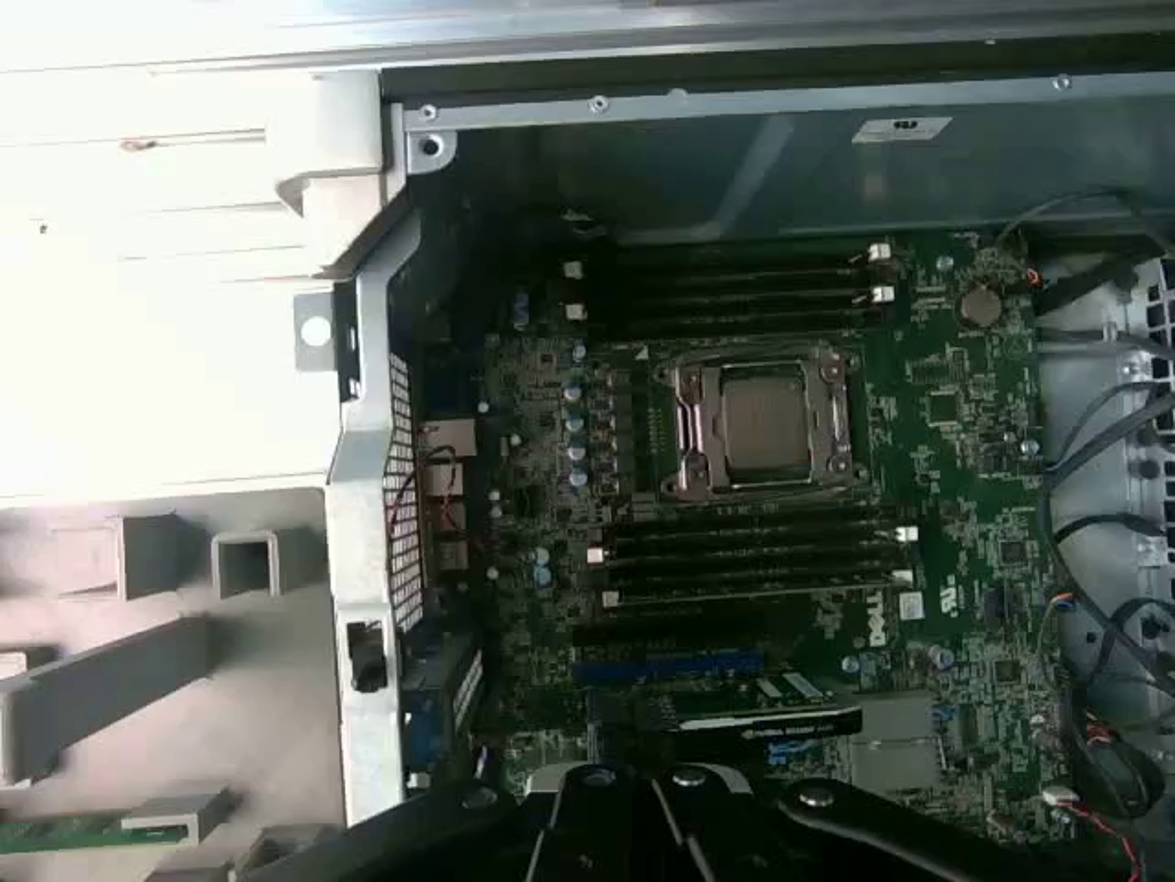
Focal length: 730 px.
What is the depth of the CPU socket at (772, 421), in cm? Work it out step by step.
Actual size ≈ 8.4 cm
Endpoints: (678, 428), (848, 417)
Apparent size = sqrt((848 - 678)^2 + (428 - 417)^2) = 170 px
Depth = focal length * actual size / apparent size = 730 * 8.4 / 170 = 36.1 cm
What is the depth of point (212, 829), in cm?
34.8
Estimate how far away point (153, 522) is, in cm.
34.6
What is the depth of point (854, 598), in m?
0.358
